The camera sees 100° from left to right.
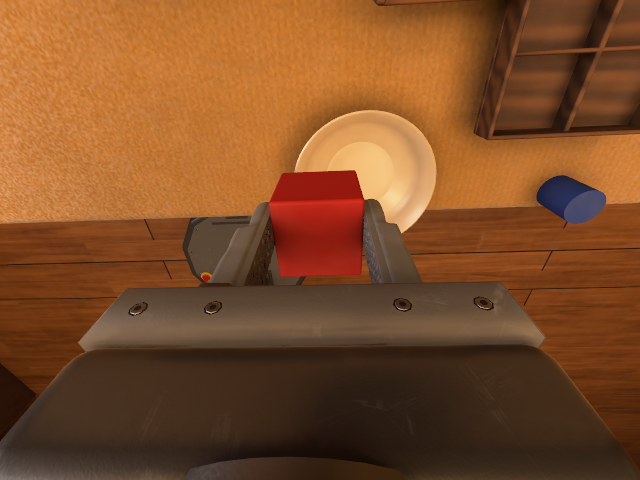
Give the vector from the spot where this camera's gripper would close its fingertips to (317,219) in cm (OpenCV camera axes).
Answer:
(0.0, 0.4, -2.1)

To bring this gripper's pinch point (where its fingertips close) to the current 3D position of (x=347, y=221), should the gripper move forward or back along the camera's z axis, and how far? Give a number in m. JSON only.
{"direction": "back", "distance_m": 0.020}

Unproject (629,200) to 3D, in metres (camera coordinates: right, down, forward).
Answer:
(0.461, -0.059, 0.401)

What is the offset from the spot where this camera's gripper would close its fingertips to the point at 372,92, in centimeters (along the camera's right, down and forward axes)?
(6.5, -16.6, 16.6)

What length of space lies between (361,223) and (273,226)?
4.7 centimetres

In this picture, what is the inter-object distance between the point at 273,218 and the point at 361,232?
0.048 m

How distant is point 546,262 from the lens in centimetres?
139.1

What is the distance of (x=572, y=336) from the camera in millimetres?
1700

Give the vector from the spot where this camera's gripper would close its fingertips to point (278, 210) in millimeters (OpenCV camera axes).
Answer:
(-21, 0, -23)

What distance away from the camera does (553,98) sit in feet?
1.001

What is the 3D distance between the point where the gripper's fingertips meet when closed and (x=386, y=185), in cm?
25.1

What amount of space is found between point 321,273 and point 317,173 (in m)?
0.065

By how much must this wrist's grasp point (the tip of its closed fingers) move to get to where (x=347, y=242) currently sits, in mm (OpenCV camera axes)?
(16, 16, -13)

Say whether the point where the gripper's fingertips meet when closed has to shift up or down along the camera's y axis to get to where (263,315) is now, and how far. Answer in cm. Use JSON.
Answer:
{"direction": "down", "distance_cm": 3.4}

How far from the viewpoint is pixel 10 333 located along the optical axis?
1783 mm

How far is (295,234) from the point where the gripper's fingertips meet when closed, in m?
0.023

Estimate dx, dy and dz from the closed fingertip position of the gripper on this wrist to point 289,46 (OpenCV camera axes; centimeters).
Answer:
(-3.4, -20.5, 14.3)

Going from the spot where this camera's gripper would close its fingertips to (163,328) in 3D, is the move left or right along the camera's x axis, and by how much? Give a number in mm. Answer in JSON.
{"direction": "left", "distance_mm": 38}

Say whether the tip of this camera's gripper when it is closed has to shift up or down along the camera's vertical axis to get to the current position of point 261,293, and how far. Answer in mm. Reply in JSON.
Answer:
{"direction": "down", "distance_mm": 30}

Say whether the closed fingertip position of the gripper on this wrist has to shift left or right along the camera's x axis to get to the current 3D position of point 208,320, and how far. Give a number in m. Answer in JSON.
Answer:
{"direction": "left", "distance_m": 0.028}
